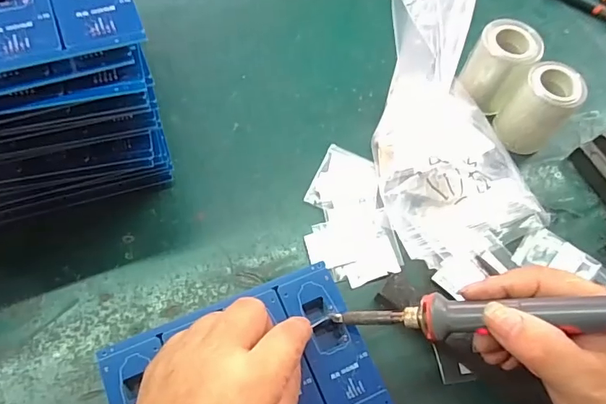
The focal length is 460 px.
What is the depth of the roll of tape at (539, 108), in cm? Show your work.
Edges: (572, 68), (505, 148)
Physical size ≈ 8.8 cm
Size in pixels = √((572 − 505)² + (148 − 68)²) = 104 px
Distance from the camera = focal length × physical size / size in pixels = 460 × 8.8 / 104 = 38.9 cm
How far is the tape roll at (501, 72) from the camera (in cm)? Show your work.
Edges: (529, 26), (468, 97)
Physical size ≈ 8.2 cm
Size in pixels = √((529 − 468)² + (97 − 26)²) = 94 px
Distance from the camera = focal length × physical size / size in pixels = 460 × 8.2 / 94 = 40.1 cm
